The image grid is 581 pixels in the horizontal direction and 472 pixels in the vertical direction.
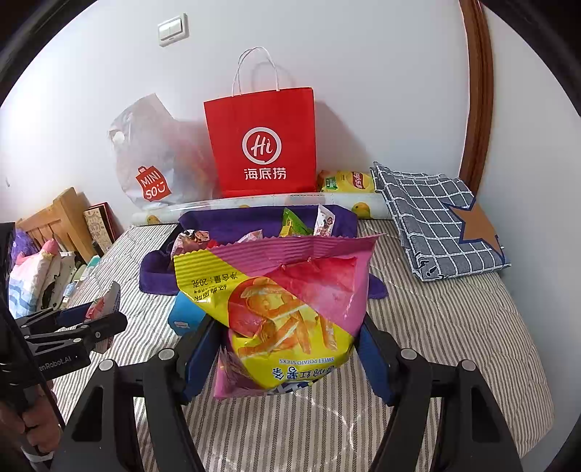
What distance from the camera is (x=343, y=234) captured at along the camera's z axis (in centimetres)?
37.3

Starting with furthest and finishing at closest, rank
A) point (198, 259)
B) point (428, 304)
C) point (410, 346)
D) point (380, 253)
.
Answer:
point (380, 253) → point (428, 304) → point (410, 346) → point (198, 259)

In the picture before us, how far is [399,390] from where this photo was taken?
58mm

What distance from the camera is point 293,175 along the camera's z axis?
0.468 metres

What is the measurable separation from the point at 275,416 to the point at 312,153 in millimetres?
450

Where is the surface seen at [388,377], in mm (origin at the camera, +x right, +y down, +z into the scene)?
(35, 44, 63)

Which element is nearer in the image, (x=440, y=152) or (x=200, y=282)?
(x=200, y=282)

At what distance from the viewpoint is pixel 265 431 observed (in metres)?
0.172

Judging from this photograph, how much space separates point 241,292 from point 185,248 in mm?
286

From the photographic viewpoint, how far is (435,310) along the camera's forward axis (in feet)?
0.884

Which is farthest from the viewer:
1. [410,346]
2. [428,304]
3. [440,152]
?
[440,152]

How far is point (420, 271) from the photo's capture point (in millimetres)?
306

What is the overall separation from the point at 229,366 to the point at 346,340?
5.8 cm

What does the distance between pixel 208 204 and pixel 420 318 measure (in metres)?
0.464

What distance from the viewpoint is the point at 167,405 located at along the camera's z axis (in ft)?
0.155

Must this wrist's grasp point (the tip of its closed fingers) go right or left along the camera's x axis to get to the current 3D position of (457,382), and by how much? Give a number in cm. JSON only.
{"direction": "right", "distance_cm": 6.1}

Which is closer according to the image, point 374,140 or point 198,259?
point 198,259

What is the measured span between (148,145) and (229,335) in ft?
1.618

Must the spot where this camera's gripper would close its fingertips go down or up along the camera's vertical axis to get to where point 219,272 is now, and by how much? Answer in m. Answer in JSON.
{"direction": "up", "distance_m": 0.028}

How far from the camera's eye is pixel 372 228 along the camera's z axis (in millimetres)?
444

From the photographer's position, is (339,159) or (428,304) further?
(339,159)

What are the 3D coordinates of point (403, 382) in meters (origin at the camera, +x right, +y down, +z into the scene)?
(0.041, 0.045, 0.060)

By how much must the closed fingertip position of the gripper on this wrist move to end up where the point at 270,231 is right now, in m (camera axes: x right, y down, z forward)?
(-0.035, -0.079, 0.312)

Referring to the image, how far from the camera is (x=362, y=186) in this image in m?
0.515

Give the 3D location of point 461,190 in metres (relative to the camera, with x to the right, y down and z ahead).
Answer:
(0.432, -0.153, 0.415)

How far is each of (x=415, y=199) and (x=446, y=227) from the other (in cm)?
9.6

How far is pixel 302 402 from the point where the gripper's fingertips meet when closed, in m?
0.140
